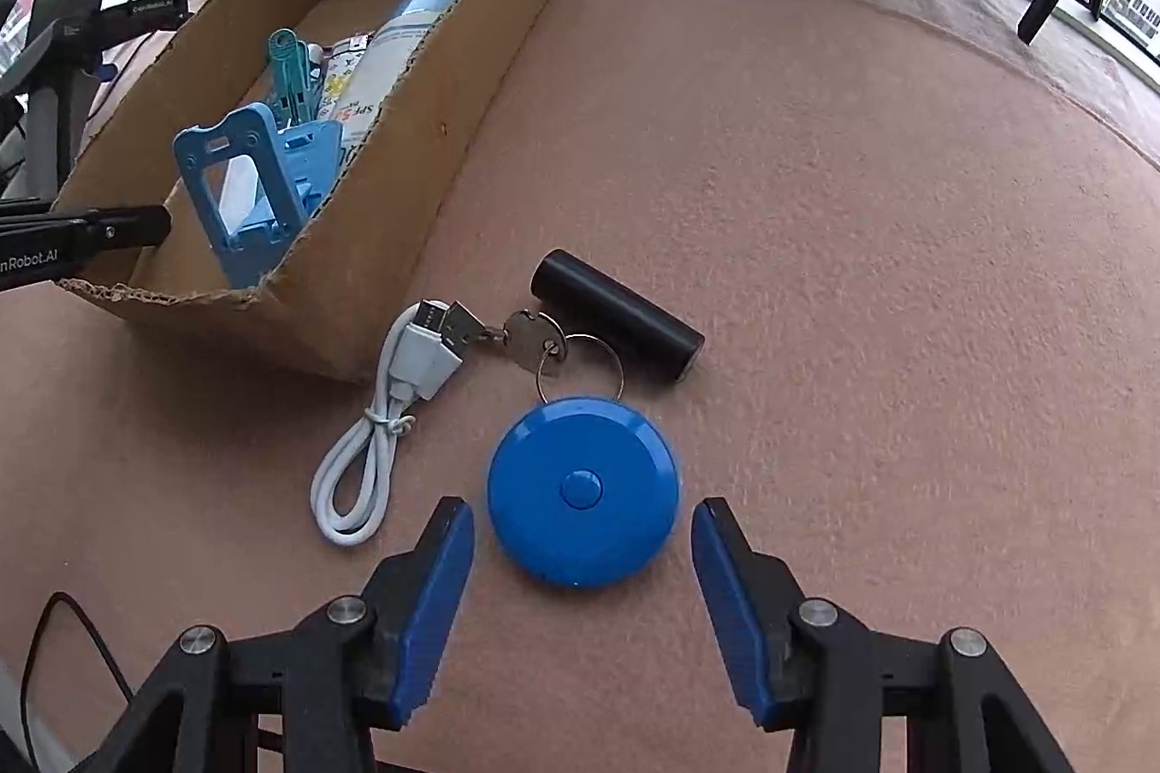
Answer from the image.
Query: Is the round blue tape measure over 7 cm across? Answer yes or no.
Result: no
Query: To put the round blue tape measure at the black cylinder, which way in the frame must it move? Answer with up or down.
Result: up
